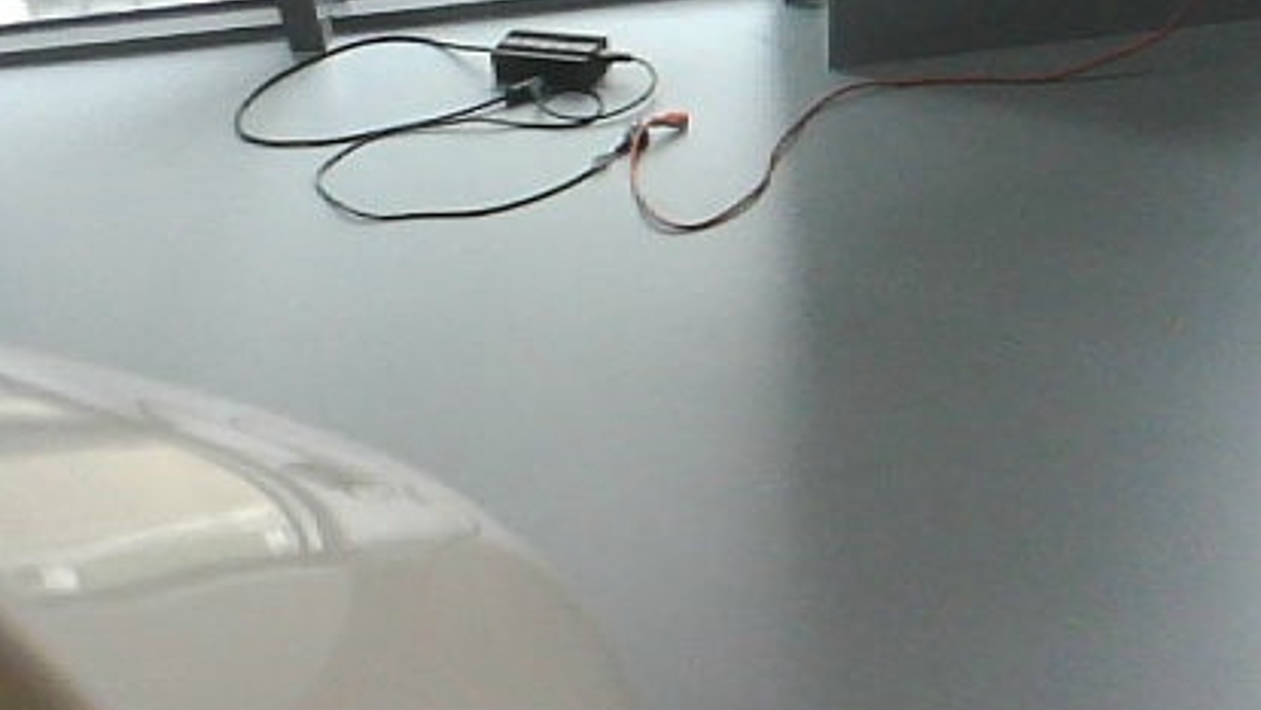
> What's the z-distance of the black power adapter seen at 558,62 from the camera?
Roughly 2268 millimeters.
